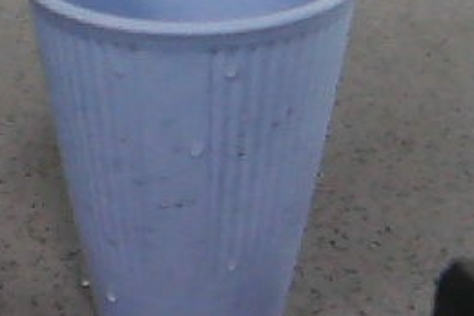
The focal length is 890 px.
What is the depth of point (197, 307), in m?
0.226
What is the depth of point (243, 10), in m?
0.245
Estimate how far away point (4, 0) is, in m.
0.471
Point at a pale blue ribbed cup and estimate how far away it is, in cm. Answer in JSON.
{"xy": [190, 24], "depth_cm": 18.0}
